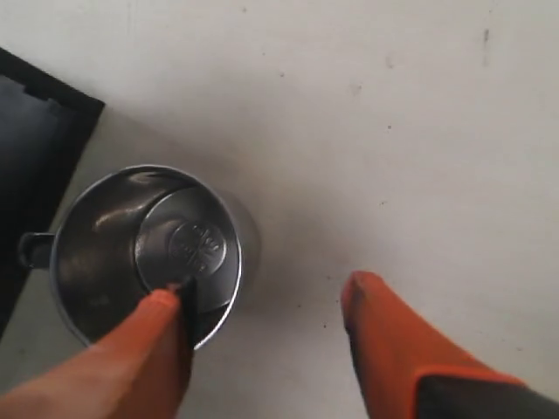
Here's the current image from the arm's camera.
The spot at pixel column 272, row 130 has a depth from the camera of 0.258 meters.
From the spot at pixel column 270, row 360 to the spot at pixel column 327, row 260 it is 0.066 meters.
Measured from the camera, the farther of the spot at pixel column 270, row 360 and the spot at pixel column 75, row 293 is the spot at pixel column 270, row 360.
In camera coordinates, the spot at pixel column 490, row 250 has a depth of 0.240 meters.
